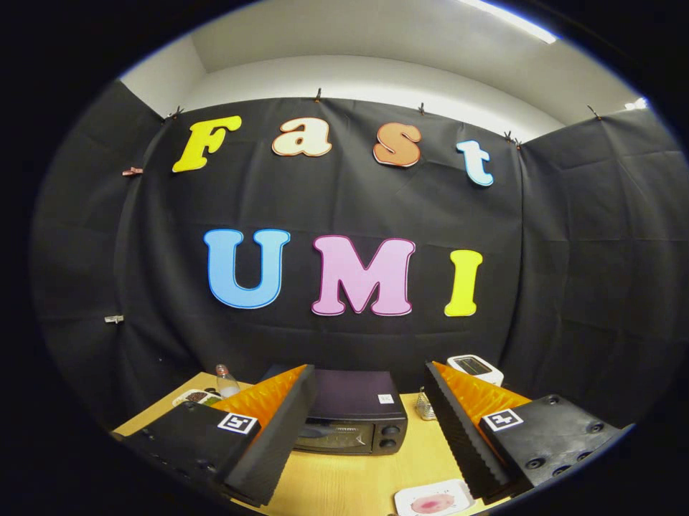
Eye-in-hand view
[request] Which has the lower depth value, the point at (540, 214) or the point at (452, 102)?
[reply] The point at (540, 214).
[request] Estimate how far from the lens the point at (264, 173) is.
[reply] 84.4 cm.
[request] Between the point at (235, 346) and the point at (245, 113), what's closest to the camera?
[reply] The point at (235, 346).
